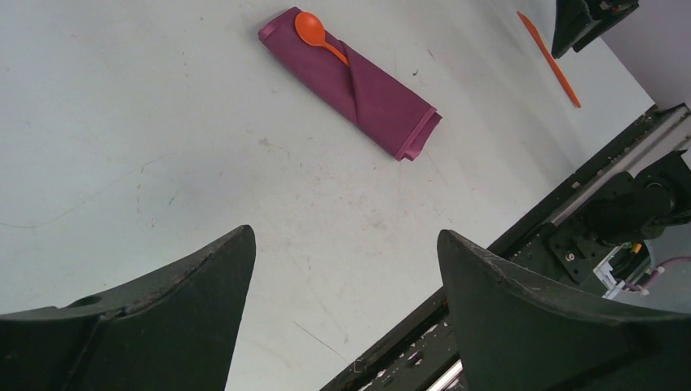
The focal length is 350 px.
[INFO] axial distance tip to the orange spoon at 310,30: 0.369 metres
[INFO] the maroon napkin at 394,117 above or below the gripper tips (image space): above
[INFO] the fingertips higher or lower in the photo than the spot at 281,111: lower
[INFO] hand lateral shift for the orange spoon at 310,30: 0.044 metres left
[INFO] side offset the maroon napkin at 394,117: 0.064 metres right
